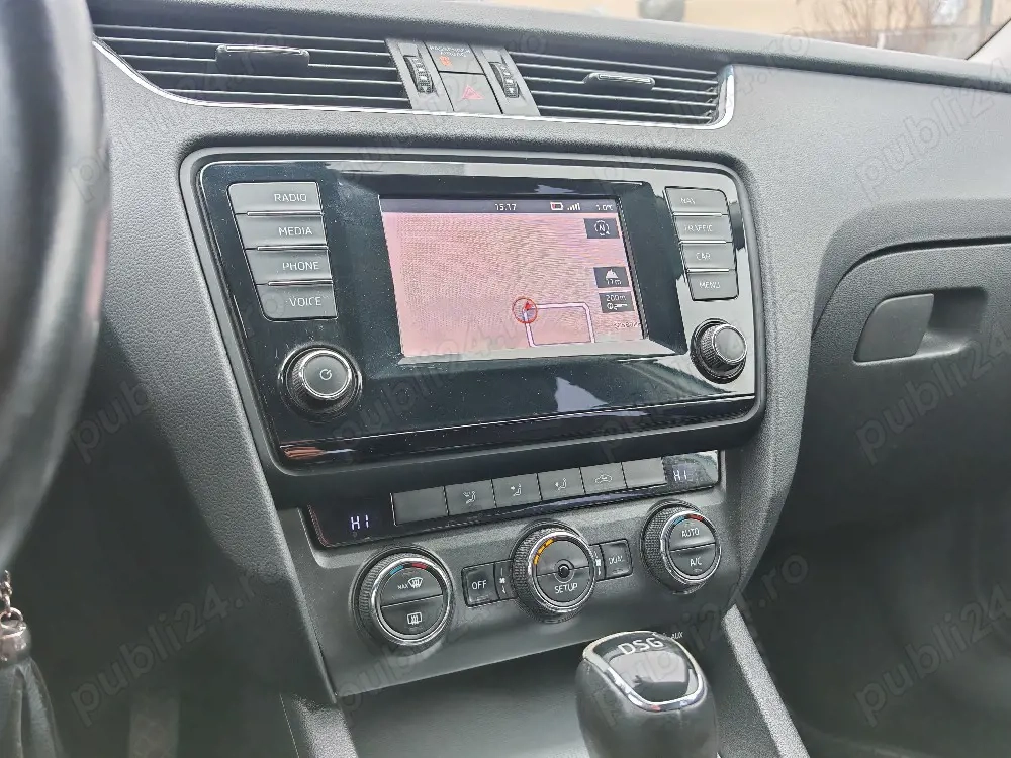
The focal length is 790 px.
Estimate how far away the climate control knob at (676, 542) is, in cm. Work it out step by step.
Opposite edges: (682, 504), (682, 592)
Actual size ≈ 4.4 cm
Size in the image = 592 - 504 = 88 px
Depth = focal length · actual size / size in the image = 790 · 4.4 / 88 = 39.5 cm
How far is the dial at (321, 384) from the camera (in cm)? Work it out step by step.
Opposite edges: (282, 380), (360, 380)
Actual size ≈ 3.2 cm
Size in the image = 360 - 282 = 78 px
Depth = focal length · actual size / size in the image = 790 · 3.2 / 78 = 32.4 cm
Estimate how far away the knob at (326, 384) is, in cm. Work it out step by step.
Opposite edges: (284, 380), (359, 380)
Actual size ≈ 3.1 cm
Size in the image = 359 - 284 = 75 px
Depth = focal length · actual size / size in the image = 790 · 3.1 / 75 = 32.7 cm
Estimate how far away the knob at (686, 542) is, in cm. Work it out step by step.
Opposite edges: (682, 504), (682, 592)
Actual size ≈ 4.4 cm
Size in the image = 592 - 504 = 88 px
Depth = focal length · actual size / size in the image = 790 · 4.4 / 88 = 39.5 cm
